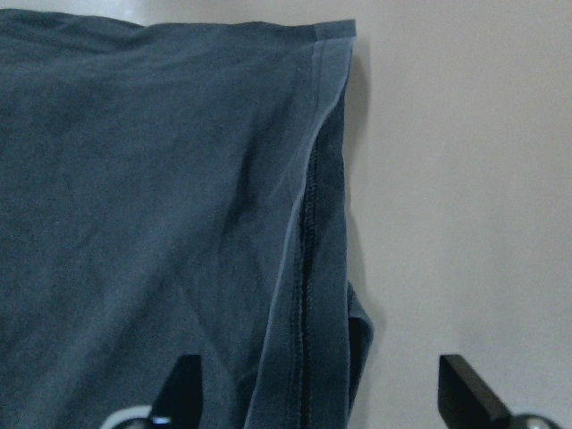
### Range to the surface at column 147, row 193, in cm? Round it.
22cm.

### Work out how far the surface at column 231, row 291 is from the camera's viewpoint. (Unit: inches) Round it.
8in.

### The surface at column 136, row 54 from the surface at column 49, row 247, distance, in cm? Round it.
13cm.

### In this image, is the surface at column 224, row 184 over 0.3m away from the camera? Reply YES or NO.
NO.

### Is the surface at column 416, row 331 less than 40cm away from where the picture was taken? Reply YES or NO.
YES.

